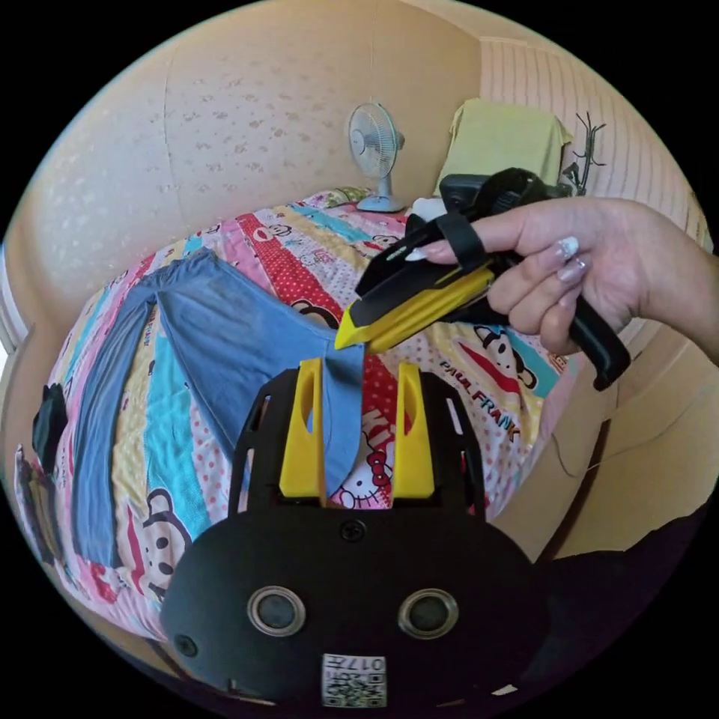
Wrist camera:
is the spot at x=201, y=375 further away than 13 centimetres from cam

Yes

Give the pixel coordinates of the blue jeans.

x=225, y=330

